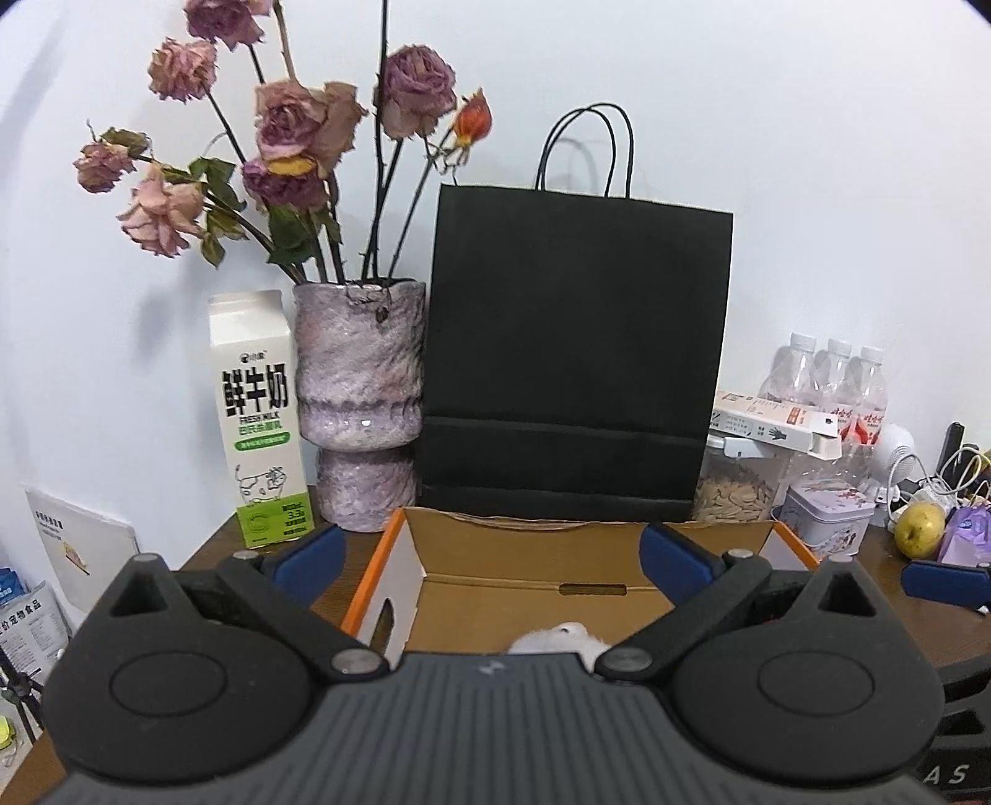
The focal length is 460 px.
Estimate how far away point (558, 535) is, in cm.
36.1
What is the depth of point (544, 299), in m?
0.38
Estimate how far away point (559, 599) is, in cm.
36.4
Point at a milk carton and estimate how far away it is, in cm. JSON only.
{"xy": [253, 359], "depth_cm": 35.4}
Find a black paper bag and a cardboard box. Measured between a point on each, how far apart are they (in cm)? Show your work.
Black paper bag: pixel (573, 347), depth ~ 38.3 cm
Cardboard box: pixel (449, 583), depth ~ 37.3 cm
Difference in the image plane ~ 22.5 cm
Depth difference = 38.3 - 37.3 = 1.0 cm
Total distance = sqrt(difference in the image plane**2 + depth difference**2) = sqrt(22.5**2 + 1.0**2) = 22.5 cm
